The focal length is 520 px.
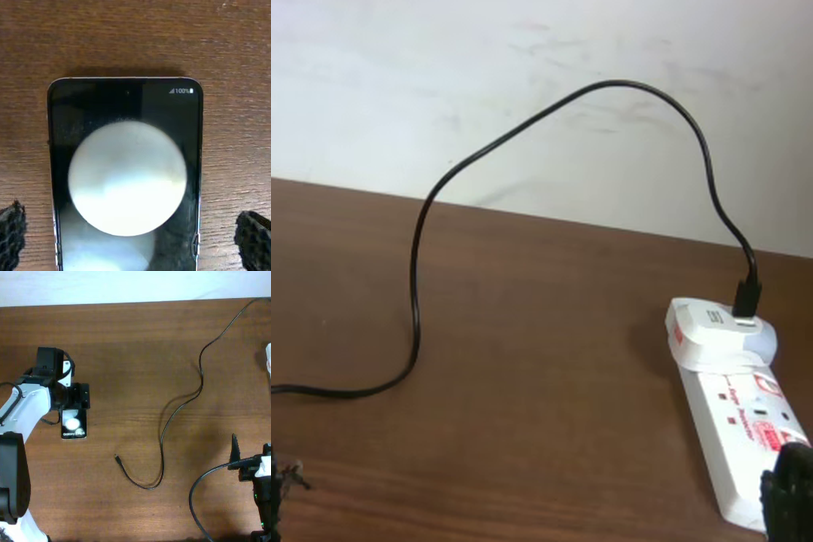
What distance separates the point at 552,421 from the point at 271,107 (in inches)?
18.60

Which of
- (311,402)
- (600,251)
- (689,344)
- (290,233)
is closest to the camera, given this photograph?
(311,402)

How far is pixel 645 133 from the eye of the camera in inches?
22.72

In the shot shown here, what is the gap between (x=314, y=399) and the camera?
12.59 inches

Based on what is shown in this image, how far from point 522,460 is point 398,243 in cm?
28.2

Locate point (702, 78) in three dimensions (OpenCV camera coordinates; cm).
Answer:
(16.8, -20.2, 54.9)

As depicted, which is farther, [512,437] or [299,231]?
[299,231]

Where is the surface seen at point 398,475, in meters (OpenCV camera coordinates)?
(-0.080, 0.113, 0.282)

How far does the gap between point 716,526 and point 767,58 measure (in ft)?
1.51

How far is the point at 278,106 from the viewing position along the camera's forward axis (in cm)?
56.2

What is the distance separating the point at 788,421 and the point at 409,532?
9.51 inches

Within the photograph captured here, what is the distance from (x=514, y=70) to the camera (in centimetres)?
54.3

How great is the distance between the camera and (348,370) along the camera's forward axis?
1.135ft

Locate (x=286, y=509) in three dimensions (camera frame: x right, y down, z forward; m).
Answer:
(-0.128, 0.120, 0.253)

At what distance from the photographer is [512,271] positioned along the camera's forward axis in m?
0.50

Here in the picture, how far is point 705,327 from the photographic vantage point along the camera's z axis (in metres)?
0.36

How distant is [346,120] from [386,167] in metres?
0.07

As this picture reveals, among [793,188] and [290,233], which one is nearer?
[290,233]

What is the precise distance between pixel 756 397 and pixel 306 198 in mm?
492

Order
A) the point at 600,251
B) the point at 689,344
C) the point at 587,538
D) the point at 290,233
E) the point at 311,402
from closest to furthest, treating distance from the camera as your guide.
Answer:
the point at 587,538, the point at 311,402, the point at 689,344, the point at 290,233, the point at 600,251

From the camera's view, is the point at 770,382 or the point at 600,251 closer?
the point at 770,382

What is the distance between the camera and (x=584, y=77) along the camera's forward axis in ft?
1.79

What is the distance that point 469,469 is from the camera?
29.4cm
